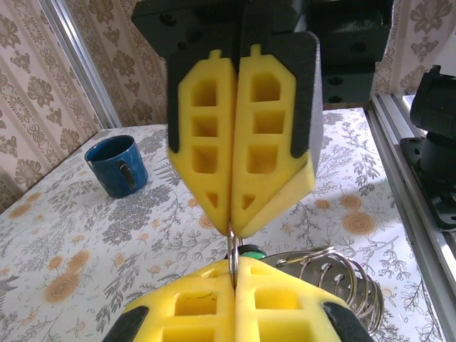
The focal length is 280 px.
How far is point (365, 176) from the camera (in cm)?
42.8
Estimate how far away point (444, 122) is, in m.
0.314
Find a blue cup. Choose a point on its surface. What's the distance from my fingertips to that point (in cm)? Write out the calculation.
Where the fingertips would meet: at (235, 273), depth ≈ 9.4 cm
Blue cup: at (115, 159), depth ≈ 45.6 cm
Forward = object depth - fingertip depth = 45.6 - 9.4 = 36.2 cm
Right of the fingertips ≈ -19.2 cm
Down from the fingertips ≈ -5.3 cm
Distance = √(forward² + right² + down²) = √(36.2² + (-19.2)² + (-5.3)²) = 41.3 cm
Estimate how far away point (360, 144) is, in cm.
49.8
